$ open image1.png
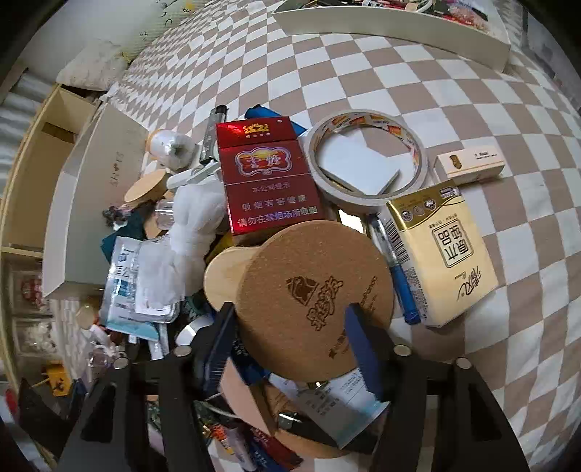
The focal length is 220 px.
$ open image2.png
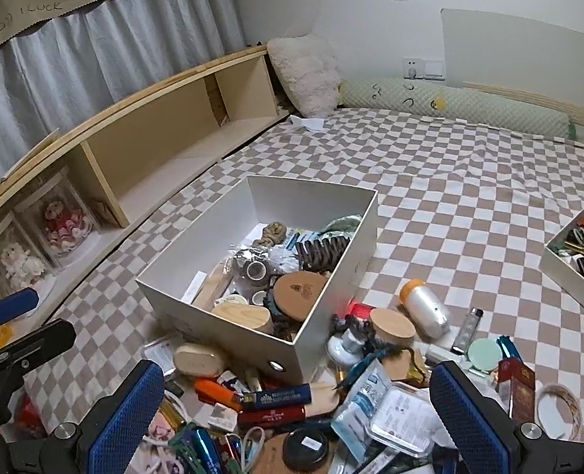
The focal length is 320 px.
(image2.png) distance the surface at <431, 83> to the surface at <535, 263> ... 34 inches.
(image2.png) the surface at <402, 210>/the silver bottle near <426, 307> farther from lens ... The surface at <402, 210>.
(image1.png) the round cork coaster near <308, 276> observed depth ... 4 inches.
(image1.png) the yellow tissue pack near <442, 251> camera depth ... 4 inches.
